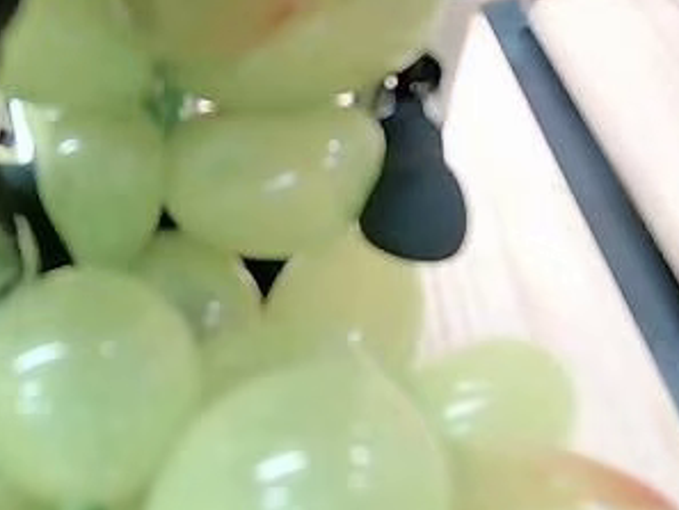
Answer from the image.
Query: From where this photo was taken, how far away is point (300, 202)? (Unit: centimeters) Answer in JSON.
Result: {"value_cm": 9.2}
Query: From where this photo was taken, how far away is point (177, 467)? (Unit: centimeters) Answer in JSON.
Result: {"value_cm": 8.0}
Query: From where this photo was taken, how far away is point (611, 474)? (Unit: centimeters) Answer in JSON.
Result: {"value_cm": 10.3}
